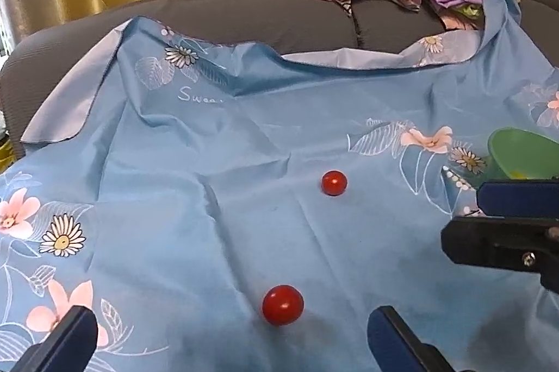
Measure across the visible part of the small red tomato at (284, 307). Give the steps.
Actual size ≈ 3.0 cm
Edge pixels: (268, 291), (296, 319)
Size in the image = √((296 - 268)² + (319 - 291)²) = 40 px
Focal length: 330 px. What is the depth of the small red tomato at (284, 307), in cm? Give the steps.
Distance = focal length × actual size / size in the image = 330 × 3.0 / 40 = 24.8 cm
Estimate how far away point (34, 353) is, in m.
0.07
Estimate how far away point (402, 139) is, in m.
0.39
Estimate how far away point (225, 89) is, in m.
0.59
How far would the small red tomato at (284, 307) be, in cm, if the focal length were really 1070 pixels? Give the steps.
Distance = focal length × actual size / size in the image = 1070 × 3.0 / 40 = 80.2 cm
